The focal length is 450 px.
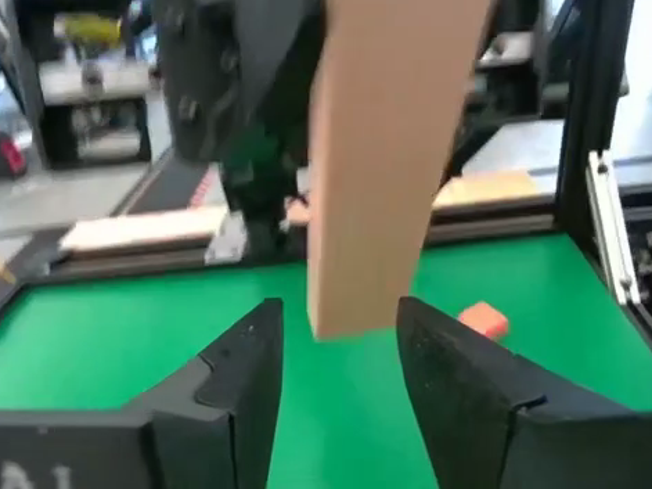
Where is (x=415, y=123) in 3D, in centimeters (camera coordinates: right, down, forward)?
(2.0, -2.7, 10.0)

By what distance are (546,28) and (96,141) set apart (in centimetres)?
16.9

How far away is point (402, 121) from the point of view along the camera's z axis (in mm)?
99

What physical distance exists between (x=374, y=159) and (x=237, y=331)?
0.050 m

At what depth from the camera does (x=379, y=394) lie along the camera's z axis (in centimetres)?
38.7

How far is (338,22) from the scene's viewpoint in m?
0.082

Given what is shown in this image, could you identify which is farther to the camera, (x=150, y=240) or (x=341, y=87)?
(x=150, y=240)

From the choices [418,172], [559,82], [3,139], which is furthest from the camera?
[3,139]

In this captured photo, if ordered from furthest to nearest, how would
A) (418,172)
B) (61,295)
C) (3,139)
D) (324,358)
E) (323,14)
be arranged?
(3,139) → (61,295) → (324,358) → (418,172) → (323,14)

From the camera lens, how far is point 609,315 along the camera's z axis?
41.5 cm

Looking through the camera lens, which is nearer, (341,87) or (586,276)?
(341,87)

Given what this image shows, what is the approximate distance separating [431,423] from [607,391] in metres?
0.338

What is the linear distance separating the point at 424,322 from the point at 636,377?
0.357 m

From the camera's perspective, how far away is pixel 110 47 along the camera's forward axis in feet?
0.483

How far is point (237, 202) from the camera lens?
547 mm

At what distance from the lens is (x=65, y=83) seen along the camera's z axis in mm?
138

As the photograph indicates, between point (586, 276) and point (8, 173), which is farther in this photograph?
point (8, 173)

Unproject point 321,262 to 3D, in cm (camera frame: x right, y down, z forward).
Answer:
(-0.1, 0.5, 12.1)

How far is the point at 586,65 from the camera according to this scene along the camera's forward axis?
1.375 feet

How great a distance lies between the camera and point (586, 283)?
45.3 centimetres

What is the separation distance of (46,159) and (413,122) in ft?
0.396

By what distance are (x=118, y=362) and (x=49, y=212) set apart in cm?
307.7

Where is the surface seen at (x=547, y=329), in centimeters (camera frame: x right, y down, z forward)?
(19.9, 7.6, 41.4)
